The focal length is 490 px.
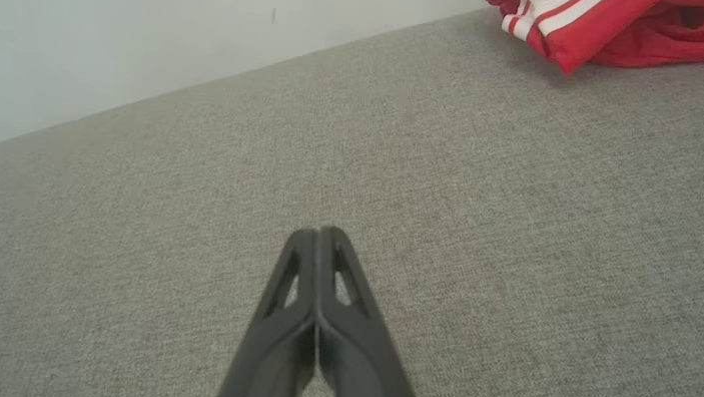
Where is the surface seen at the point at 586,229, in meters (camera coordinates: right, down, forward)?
(0.093, 0.012, 0.199)

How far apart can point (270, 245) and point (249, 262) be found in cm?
1.3

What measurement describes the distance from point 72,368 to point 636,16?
30.7 centimetres

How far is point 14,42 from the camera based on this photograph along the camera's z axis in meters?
0.554

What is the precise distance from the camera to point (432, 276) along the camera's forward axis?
199 mm

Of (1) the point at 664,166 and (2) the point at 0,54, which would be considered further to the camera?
(2) the point at 0,54

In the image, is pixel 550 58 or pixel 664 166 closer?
pixel 664 166

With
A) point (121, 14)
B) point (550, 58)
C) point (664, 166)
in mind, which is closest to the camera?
point (664, 166)

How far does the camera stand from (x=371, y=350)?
7.3 cm

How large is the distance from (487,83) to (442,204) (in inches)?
4.19

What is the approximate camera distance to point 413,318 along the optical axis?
188 millimetres

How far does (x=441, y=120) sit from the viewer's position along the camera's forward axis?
27.4 centimetres

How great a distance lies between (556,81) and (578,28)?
34 mm

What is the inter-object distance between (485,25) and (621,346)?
27.2 cm

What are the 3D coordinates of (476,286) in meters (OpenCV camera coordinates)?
(0.047, 0.034, 0.192)

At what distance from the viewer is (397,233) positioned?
218 millimetres

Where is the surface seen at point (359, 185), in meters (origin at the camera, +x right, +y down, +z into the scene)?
(0.003, -0.006, 0.247)

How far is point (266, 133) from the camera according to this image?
1.009ft

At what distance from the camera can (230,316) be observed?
0.676 ft

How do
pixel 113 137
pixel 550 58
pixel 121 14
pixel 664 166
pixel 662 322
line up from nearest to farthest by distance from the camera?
pixel 662 322
pixel 664 166
pixel 550 58
pixel 113 137
pixel 121 14

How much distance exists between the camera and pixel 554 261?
0.630 ft

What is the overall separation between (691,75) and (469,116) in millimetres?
114

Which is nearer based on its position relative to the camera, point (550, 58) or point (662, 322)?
point (662, 322)
